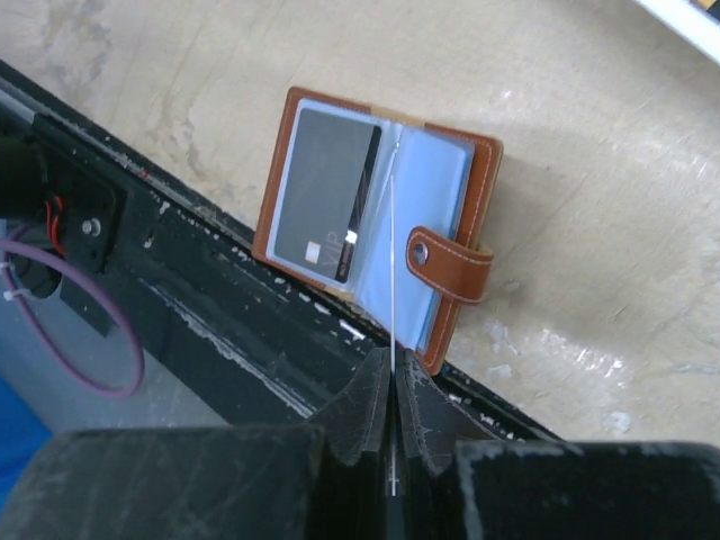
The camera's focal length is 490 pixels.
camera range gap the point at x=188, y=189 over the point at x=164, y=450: 0.31 m
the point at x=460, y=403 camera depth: 0.25 m
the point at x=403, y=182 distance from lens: 0.23 m
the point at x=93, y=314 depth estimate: 0.40 m
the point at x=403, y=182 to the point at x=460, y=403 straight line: 0.12 m
